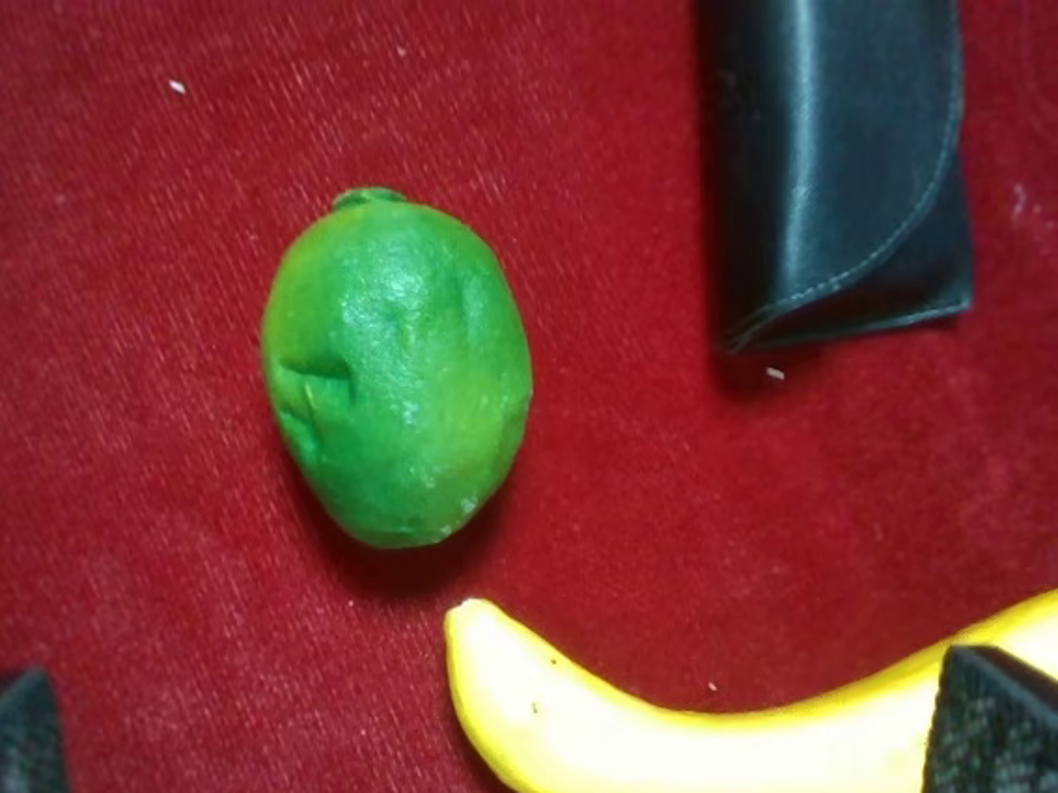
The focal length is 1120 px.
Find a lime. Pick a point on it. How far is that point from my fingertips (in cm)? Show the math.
Where the fingertips would meet: at (501, 744), depth ≈ 12.0 cm
Lime: at (400, 370), depth ≈ 23.9 cm
Forward = object depth − fingertip depth = 23.9 − 12.0 = 11.9 cm
Right of the fingertips ≈ -1.7 cm
Down from the fingertips ≈ -4.9 cm
Total distance = √(forward² + right² + down²) = √(11.9² + (-1.7)² + (-4.9)²) = 13.0 cm
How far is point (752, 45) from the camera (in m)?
0.28
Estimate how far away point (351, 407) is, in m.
0.24
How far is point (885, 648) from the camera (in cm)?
30.6
